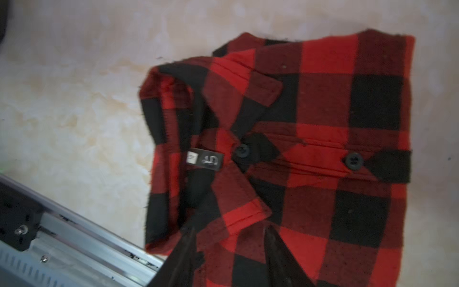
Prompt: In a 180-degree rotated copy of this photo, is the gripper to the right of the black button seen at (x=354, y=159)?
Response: yes

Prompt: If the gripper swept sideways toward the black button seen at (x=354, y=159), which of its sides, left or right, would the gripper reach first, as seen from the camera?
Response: left

